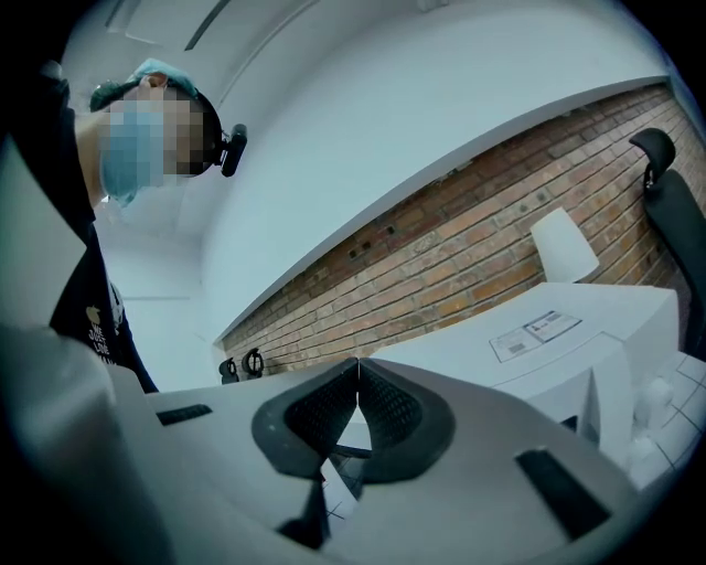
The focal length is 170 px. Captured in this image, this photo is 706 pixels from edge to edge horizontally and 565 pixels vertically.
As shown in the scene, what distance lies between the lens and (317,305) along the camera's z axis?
83.7 cm

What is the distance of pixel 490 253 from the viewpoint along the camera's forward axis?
0.45 meters

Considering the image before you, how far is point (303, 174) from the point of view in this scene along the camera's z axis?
726 millimetres

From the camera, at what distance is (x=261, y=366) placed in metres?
0.99

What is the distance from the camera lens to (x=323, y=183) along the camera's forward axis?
2.127ft

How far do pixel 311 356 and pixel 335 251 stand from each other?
0.59 metres

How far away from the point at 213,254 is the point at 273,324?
4.518ft

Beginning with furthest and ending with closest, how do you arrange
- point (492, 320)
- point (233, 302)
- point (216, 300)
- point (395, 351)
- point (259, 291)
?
point (216, 300) > point (233, 302) > point (259, 291) > point (395, 351) > point (492, 320)

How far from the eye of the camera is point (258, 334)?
120.4cm

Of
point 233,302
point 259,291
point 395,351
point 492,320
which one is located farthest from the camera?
point 233,302

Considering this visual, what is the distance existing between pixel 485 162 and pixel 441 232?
31.6cm

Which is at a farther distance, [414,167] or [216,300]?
[216,300]

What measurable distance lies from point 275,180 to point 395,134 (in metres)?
0.75

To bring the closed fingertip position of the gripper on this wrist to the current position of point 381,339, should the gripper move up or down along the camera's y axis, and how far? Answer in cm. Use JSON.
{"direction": "down", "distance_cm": 19.9}

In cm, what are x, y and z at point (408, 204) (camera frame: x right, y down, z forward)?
(19.9, -27.7, 59.5)

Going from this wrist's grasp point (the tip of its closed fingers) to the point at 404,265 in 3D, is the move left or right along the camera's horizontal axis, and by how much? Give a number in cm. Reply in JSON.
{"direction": "right", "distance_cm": 18.3}

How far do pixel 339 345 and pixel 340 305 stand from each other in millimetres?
199

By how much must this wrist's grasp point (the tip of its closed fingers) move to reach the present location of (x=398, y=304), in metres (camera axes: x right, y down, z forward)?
(0.165, 0.049, 0.505)

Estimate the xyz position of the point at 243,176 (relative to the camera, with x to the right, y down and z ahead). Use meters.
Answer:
(-1.042, -0.925, 1.216)

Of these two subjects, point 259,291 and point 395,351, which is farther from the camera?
point 259,291

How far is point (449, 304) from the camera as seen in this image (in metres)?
0.51

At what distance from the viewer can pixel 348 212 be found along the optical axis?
0.57 meters

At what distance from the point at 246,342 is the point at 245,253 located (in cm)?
88.6

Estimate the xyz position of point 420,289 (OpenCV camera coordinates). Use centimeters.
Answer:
(22.8, 4.6, 57.0)

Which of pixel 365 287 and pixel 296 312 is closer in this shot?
pixel 365 287

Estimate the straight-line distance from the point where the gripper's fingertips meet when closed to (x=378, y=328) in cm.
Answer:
57.2

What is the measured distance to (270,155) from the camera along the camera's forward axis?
3.128 feet
